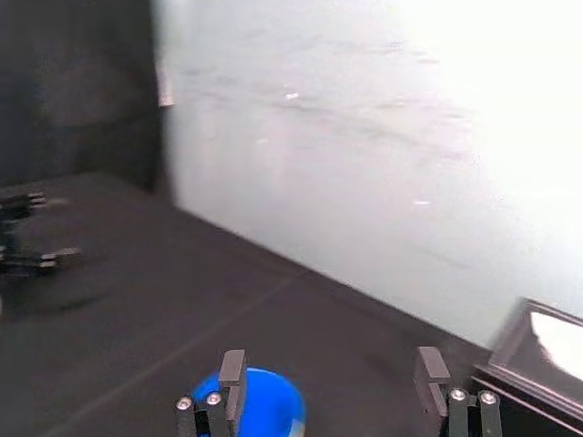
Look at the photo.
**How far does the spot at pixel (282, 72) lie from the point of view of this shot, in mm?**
The spot at pixel (282, 72) sits about 867 millimetres away.

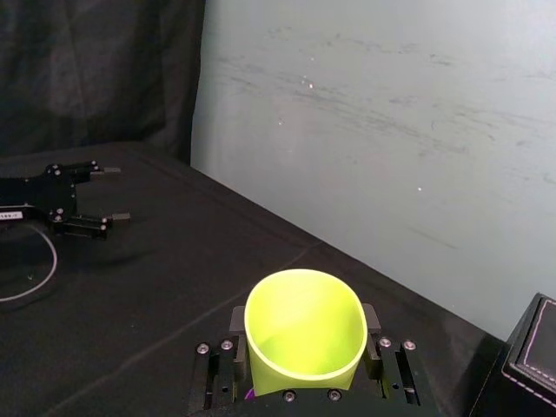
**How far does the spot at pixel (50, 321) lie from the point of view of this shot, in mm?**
The spot at pixel (50, 321) sits about 351 millimetres away.

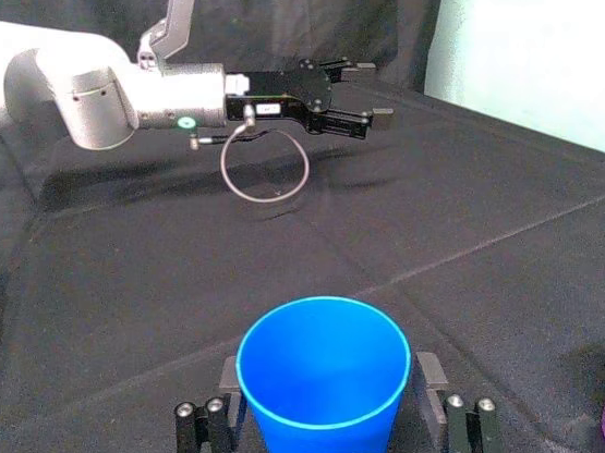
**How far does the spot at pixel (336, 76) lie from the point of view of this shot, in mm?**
The spot at pixel (336, 76) sits about 433 millimetres away.

